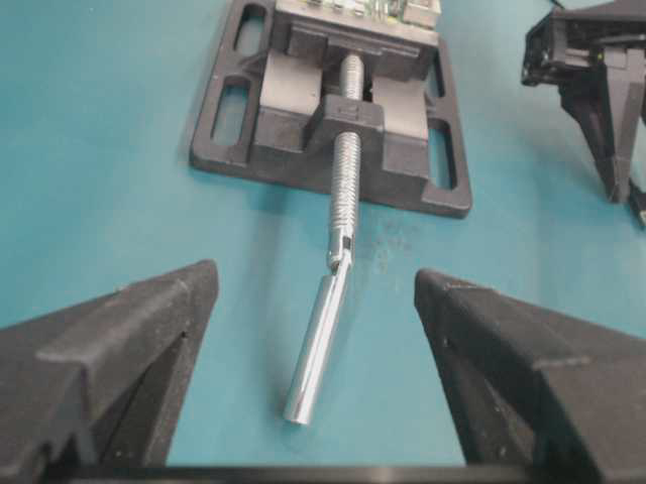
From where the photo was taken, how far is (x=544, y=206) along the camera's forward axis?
15.77 inches

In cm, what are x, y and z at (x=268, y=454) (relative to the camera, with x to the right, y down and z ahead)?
(-1.7, 8.7, 25.9)

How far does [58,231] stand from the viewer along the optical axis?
12.08 inches

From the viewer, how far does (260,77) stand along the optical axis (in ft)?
1.347

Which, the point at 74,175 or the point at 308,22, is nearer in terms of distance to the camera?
the point at 74,175

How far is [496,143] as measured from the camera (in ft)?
1.424

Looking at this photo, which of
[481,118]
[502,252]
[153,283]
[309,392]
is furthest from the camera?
[481,118]

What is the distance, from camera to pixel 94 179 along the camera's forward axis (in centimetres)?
33.3

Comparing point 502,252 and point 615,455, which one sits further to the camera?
point 502,252

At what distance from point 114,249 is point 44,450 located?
23.0 cm

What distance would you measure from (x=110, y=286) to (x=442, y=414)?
0.528 feet

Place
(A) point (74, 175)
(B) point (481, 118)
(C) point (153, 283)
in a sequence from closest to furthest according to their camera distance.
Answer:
(C) point (153, 283) < (A) point (74, 175) < (B) point (481, 118)

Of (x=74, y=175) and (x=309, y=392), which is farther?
(x=74, y=175)

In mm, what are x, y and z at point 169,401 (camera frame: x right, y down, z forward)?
(-29, 34, 131)

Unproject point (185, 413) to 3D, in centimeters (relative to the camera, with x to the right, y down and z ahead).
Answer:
(-5.2, 7.2, 26.2)

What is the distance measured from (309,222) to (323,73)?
10.9cm

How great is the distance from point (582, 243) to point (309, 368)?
212mm

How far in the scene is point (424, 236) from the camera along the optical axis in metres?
0.359

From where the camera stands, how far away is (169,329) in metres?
0.124

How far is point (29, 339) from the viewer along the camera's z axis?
0.097 m

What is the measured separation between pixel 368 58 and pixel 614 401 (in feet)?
1.074

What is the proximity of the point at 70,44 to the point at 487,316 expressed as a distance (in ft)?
1.206

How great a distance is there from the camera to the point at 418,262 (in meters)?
0.344
